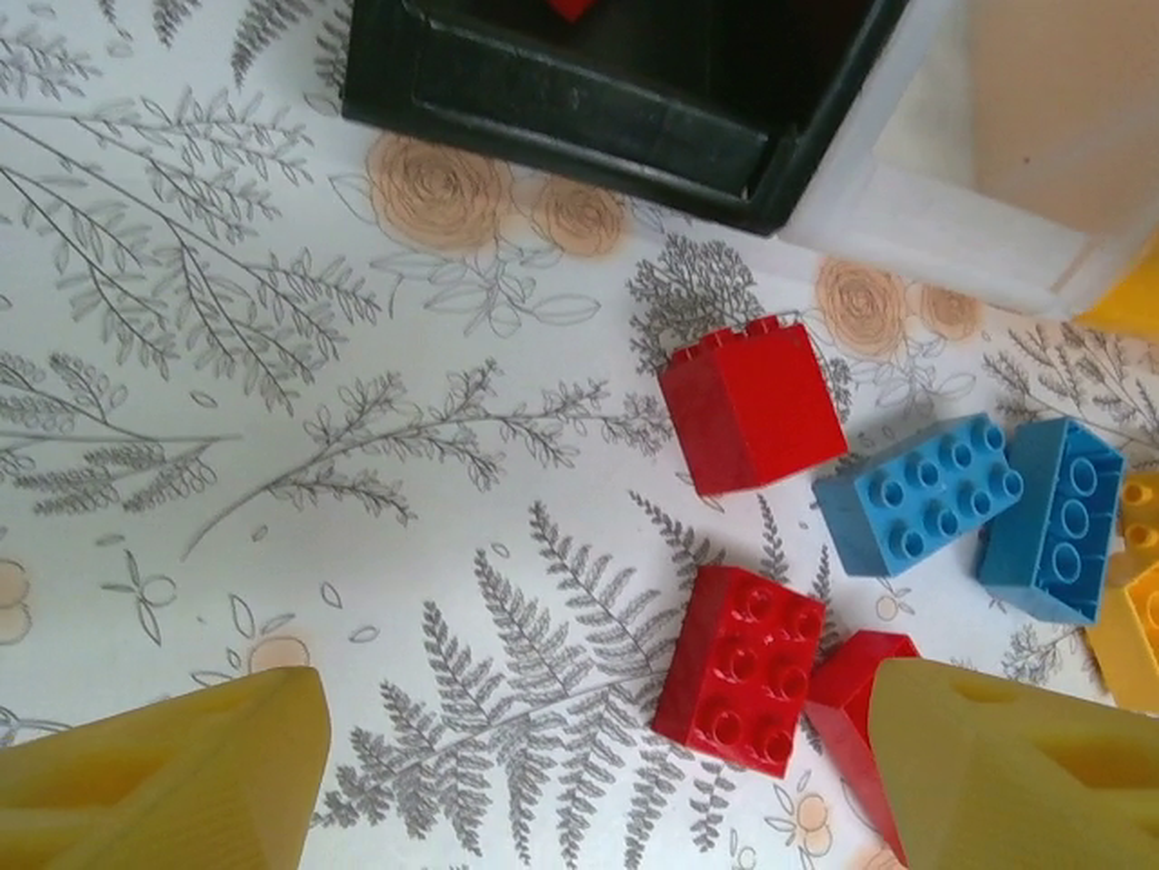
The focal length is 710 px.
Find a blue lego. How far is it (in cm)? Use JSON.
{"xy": [895, 508], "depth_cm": 20.5}
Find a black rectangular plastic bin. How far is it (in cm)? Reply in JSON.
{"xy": [701, 107], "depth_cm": 17.6}
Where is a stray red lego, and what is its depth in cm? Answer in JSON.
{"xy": [842, 680], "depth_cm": 19.7}
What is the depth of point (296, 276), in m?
0.18
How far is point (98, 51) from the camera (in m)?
0.17
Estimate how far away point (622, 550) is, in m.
0.20
